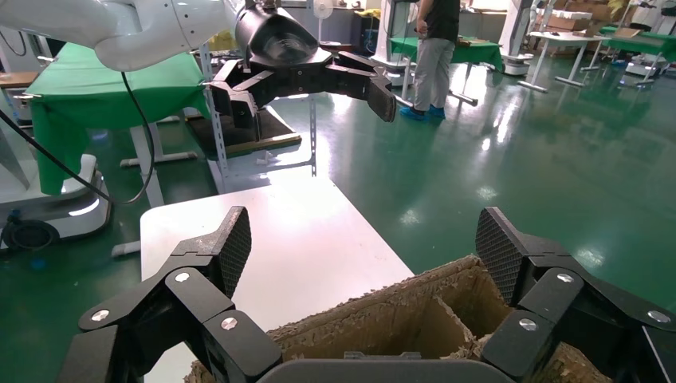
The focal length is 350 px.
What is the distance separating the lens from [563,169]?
112.23 inches

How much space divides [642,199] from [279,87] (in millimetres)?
3150

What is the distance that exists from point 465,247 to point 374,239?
48.47 inches

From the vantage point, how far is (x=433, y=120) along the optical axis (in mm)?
3652

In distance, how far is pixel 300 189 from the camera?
111.3 cm

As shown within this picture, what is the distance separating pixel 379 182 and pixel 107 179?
1876mm

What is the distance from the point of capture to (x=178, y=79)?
140.4 cm

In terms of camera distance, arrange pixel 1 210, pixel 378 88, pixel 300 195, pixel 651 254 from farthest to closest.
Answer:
pixel 651 254, pixel 1 210, pixel 300 195, pixel 378 88

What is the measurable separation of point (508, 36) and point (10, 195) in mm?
6270

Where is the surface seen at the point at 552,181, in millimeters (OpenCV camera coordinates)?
(1641, -110, 2674)

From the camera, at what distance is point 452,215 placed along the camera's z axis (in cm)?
223.7

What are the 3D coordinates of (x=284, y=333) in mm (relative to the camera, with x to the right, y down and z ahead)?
(-60, 149, 375)

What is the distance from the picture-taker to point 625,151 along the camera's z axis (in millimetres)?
3211

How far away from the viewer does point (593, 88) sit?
5010 millimetres

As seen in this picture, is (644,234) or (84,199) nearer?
(84,199)

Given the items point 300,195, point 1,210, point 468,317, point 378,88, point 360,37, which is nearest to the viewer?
point 378,88

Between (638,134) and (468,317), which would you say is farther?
(638,134)

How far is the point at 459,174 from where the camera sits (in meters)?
2.69

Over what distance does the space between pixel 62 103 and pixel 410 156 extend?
229.8cm

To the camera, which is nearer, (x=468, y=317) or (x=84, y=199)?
(x=468, y=317)

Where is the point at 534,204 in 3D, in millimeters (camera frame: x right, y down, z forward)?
(1338, 62, 2391)

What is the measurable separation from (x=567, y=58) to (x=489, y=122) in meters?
4.27

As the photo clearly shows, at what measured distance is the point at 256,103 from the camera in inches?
11.04
